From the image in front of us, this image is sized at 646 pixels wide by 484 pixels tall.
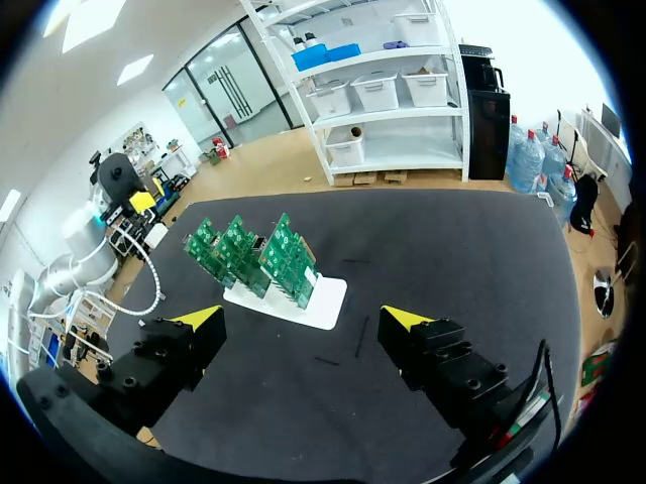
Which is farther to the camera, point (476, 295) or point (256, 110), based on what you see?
point (256, 110)

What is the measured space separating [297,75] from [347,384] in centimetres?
150.6

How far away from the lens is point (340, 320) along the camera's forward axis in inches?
10.74

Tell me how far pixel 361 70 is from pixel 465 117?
878 mm

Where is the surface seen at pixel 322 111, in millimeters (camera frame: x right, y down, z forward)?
(89, -883, 1336)

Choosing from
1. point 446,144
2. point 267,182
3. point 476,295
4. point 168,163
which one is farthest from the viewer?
point 168,163

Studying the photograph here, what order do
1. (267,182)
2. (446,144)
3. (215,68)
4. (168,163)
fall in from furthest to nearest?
(168,163)
(215,68)
(267,182)
(446,144)

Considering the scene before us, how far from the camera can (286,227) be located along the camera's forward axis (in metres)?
0.229

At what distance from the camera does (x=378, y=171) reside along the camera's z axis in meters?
1.638

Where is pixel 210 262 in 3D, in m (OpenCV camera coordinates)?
(-0.154, 0.043, 0.305)

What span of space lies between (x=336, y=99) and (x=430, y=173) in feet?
2.935

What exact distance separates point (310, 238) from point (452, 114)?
128.6 centimetres

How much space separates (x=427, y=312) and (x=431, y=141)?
5.639 feet

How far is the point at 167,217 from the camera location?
10.000ft

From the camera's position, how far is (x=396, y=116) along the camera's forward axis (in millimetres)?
1123

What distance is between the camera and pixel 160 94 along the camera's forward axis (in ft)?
9.966

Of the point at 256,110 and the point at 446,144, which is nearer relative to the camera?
the point at 446,144

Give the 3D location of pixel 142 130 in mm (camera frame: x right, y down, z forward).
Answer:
(-3371, -2117, 2913)

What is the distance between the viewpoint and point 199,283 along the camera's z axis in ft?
1.442

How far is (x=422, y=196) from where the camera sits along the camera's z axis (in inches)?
14.28

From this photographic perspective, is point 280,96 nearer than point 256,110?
Yes

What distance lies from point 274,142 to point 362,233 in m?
3.296

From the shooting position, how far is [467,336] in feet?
0.601
